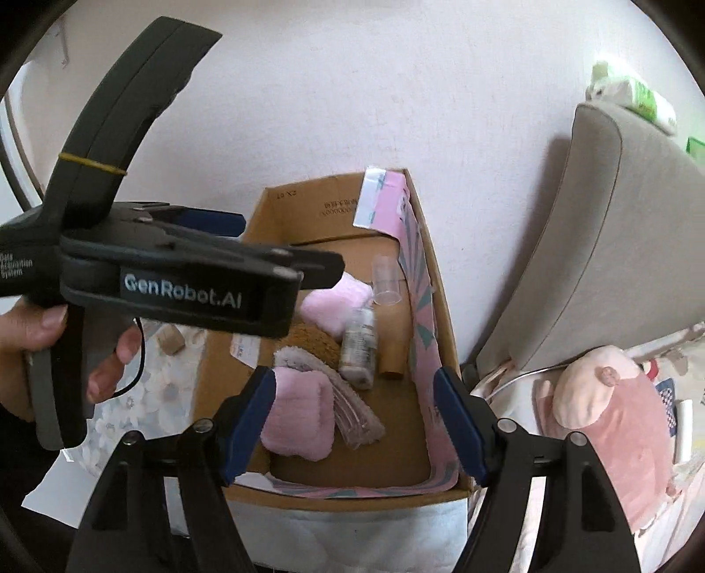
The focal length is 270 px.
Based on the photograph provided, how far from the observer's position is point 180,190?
0.294m

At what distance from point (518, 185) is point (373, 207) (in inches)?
7.67

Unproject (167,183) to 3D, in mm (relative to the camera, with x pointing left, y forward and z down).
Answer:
(254, 281, -155)

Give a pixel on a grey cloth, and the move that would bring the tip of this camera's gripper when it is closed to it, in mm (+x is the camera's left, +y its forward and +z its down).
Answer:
(352, 418), offset (2, 71, 60)

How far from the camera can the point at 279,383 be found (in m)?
0.187

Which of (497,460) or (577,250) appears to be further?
(577,250)

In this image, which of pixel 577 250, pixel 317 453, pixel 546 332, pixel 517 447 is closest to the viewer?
pixel 517 447

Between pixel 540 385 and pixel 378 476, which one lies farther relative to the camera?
pixel 540 385

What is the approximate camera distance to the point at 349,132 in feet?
0.818

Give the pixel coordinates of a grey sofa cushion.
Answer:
(617, 243)

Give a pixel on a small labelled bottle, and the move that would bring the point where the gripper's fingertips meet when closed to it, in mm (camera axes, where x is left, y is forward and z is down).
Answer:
[359,344], offset (-4, 90, 2)

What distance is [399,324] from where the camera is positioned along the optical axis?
26.4 cm

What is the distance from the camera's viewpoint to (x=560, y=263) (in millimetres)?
250

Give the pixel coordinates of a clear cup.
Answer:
(385, 282)

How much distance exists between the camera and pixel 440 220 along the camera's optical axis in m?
0.335

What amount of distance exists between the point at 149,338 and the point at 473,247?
492 mm

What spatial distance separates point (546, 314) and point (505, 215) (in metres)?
0.145

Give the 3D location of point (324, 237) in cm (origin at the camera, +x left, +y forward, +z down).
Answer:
(3.6, 33.8, -7.5)

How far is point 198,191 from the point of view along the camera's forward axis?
299 mm

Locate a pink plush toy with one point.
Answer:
[617, 418]

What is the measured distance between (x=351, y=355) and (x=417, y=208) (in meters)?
0.137

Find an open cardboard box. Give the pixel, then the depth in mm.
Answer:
(308,198), 301 mm

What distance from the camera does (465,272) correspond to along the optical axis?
1.341 ft
